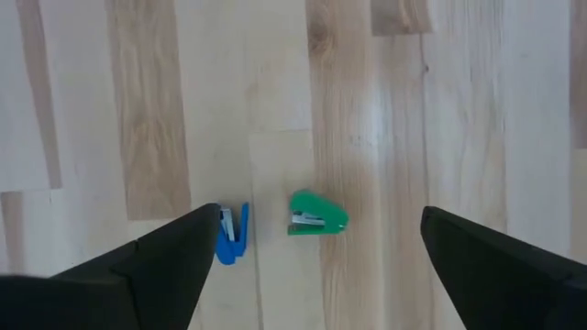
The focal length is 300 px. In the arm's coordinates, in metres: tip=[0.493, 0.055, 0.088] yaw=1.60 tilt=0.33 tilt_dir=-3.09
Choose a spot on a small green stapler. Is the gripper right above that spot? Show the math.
Small green stapler: pixel (315, 214)
Where the gripper would land: (313, 191)
Gap right in the image: about 0.002 m
Gap up in the image: about -0.014 m
Image right, in the arm's axes = (cos(yaw), sin(yaw)) = (cos(1.60), sin(1.60)) = (-0.029, 1.000)
Image up, in the arm's axes = (-sin(yaw), cos(yaw)) = (-1.000, -0.029)
Move = gap right * image right + gap up * image up = 0.002 * (-0.029, 1.000) + (-0.014) * (-1.000, -0.029) = (0.014, 0.002) m
New position = tip + move = (0.493, 0.055) + (0.014, 0.002) = (0.507, 0.057) m
Length of the move = sqrt(0.014^2 + 0.002^2) = 0.014 m
Lined up (within 0.02 m)? 0.014 < 0.02, so yes
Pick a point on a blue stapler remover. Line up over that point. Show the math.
Blue stapler remover: pixel (232, 236)
Where the gripper would land: (313, 191)
Gap right in the image: about -0.053 m
Gap up in the image: about -0.029 m
Image right, in the arm's axes = (cos(yaw), sin(yaw)) = (cos(1.60), sin(1.60)) = (-0.029, 1.000)
Image up, in the arm's axes = (-sin(yaw), cos(yaw)) = (-1.000, -0.029)
Move = gap right * image right + gap up * image up = -0.053 * (-0.029, 1.000) + (-0.029) * (-1.000, -0.029) = (0.031, -0.052) m
New position = tip + move = (0.493, 0.055) + (0.031, -0.052) = (0.524, 0.003) m
Length of the move = sqrt(0.031^2 + (-0.052)^2) = 0.061 m
Lined up before moving (within 0.02 m)? 0.061 >= 0.02, so no
